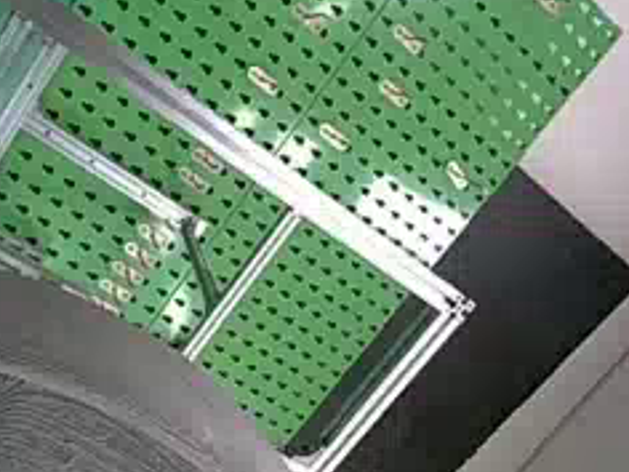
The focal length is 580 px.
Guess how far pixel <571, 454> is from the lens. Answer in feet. Approximately 6.3ft
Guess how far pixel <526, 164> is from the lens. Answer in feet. Approximately 5.3ft
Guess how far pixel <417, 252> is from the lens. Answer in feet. Approximately 4.8ft
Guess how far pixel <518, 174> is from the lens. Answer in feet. Approximately 5.1ft
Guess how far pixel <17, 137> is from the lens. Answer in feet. Approximately 3.5ft
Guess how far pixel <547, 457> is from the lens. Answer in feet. Approximately 6.4ft
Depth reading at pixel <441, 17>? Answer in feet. Approximately 4.2ft
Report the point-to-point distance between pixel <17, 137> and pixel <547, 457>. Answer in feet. Approximately 6.0ft
